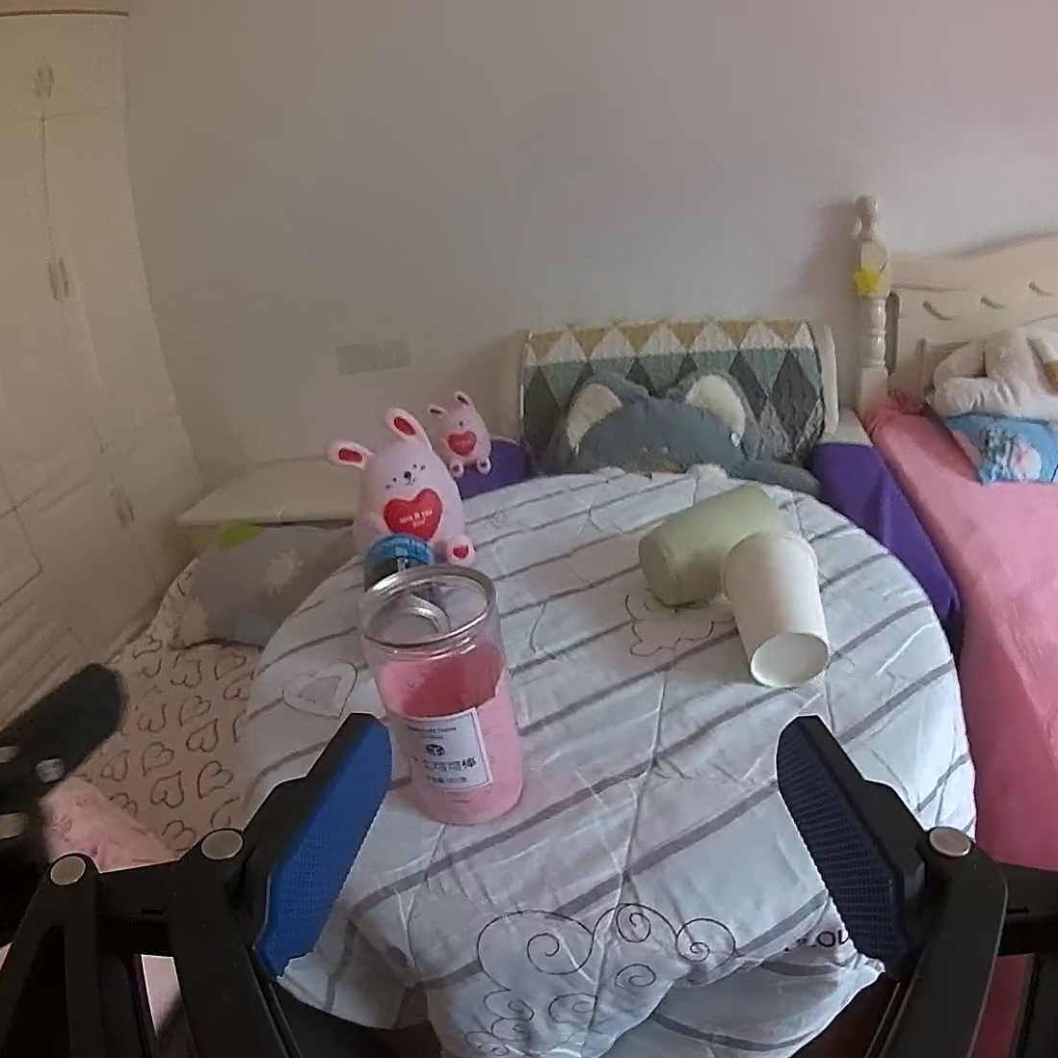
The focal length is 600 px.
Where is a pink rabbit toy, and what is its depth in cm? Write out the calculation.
Location: (408, 489)
Endpoints: (359, 507), (452, 479)
Apparent span = √((452 − 359)² + (507 − 479)²) = 97 px
Actual span ≈ 9.6 cm
Distance = focal length × actual span / apparent span = 600 × 9.6 / 97 = 59.4 cm
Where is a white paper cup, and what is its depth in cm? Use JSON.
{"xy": [772, 571], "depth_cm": 38.8}
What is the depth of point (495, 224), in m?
1.301
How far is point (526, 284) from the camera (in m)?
1.367
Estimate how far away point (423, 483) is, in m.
0.549
